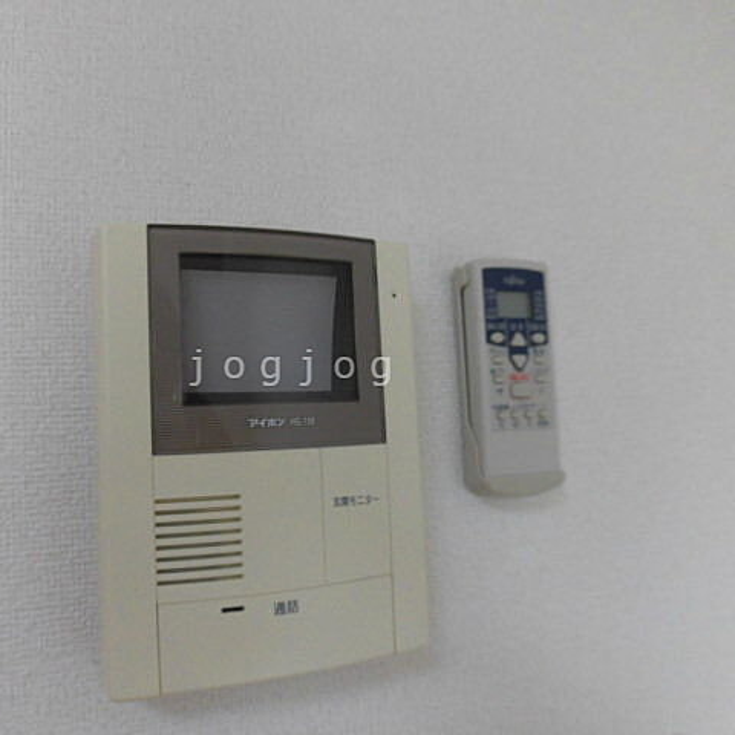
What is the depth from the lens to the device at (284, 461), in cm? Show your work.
Edges: (264, 230), (264, 680)
Real span parallel to the image plane: about 23.7 cm
Span in the image = 680 - 230 = 450 px
Focal length: about 680 px
Distance from the camera = focal length * real span / span in the image = 680 * 23.7 / 450 = 35.8 cm
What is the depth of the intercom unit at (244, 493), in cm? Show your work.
Edges: (262, 229), (262, 680)
Real span parallel to the image plane: about 23.8 cm
Span in the image = 680 - 229 = 451 px
Distance from the camera = focal length * real span / span in the image = 680 * 23.8 / 451 = 35.9 cm
